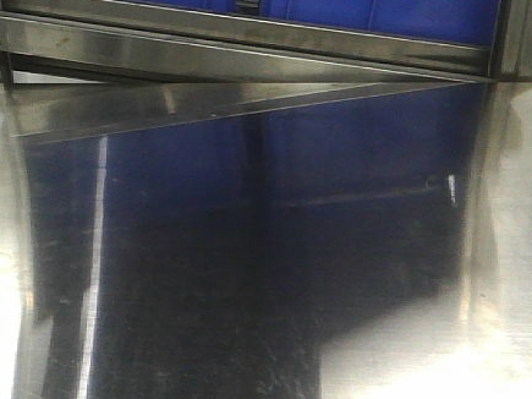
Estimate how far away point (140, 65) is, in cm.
68.6
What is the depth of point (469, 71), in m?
0.716
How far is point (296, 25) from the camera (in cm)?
72.8
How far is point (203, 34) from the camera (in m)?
0.720
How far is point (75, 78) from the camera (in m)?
0.761
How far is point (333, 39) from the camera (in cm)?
70.9
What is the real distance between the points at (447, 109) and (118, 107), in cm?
41.4
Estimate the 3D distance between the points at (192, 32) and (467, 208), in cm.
41.1
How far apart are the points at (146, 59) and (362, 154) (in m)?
0.312
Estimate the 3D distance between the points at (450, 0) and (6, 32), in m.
0.521
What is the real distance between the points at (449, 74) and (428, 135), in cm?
9.4
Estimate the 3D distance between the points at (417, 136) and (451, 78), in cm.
9.4
